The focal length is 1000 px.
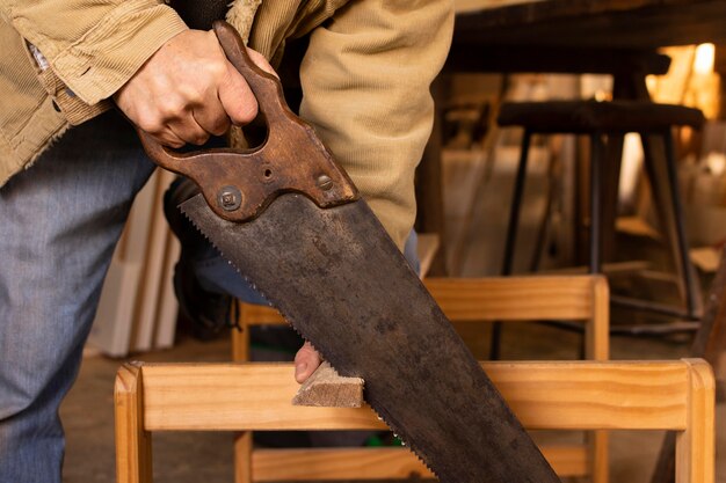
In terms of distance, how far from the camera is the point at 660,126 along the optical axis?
2.80 meters

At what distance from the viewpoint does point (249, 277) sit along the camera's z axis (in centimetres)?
109

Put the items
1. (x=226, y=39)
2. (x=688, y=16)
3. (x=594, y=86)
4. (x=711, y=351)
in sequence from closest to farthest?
1. (x=226, y=39)
2. (x=711, y=351)
3. (x=688, y=16)
4. (x=594, y=86)

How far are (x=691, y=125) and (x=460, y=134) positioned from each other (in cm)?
348

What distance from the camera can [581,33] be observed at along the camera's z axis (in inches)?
101

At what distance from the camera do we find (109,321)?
323 cm

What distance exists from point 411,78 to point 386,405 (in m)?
0.40

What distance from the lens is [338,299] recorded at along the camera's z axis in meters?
1.07

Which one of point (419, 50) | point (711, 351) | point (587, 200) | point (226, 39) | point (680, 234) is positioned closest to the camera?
point (226, 39)

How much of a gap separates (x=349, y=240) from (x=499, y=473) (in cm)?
30

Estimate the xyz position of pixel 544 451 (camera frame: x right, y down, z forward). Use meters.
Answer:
(0.32, 0.37, 1.78)

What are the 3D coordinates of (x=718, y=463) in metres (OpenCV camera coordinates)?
(0.80, 0.50, 2.26)

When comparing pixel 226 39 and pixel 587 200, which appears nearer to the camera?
pixel 226 39

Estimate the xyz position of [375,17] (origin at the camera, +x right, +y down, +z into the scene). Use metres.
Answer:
(0.01, -0.27, 1.23)

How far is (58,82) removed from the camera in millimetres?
1125

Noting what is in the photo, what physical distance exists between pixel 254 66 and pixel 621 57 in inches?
97.4

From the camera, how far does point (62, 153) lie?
52.9 inches

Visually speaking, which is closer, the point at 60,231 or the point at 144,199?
the point at 60,231

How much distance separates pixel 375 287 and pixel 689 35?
173cm

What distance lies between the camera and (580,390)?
1.09m

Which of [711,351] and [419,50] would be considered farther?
[711,351]

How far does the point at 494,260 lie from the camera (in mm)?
3986

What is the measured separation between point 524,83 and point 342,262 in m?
6.07
